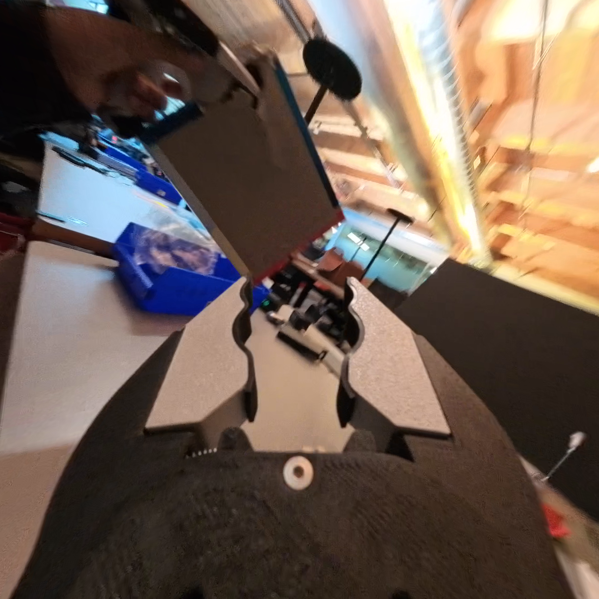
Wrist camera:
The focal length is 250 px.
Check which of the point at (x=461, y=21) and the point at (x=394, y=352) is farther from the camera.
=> the point at (x=461, y=21)
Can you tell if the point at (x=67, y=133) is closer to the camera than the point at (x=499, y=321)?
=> no
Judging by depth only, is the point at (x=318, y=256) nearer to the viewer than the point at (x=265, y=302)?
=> no
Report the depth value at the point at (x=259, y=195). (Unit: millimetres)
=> 323 millimetres
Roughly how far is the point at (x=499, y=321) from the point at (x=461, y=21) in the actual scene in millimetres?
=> 3061 millimetres
